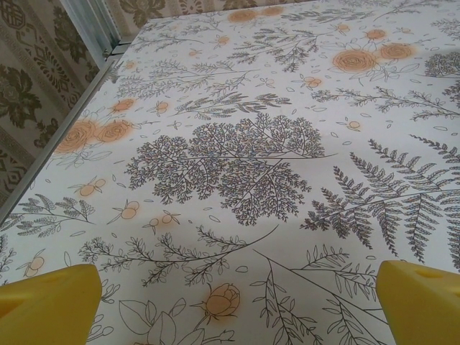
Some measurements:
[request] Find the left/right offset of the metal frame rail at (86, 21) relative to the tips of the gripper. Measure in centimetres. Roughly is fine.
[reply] Left: 21 centimeters.
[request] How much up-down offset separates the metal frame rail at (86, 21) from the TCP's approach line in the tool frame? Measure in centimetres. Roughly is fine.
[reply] Up: 9 centimeters.
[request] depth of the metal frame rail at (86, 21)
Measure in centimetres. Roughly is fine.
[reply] About 40 centimeters.
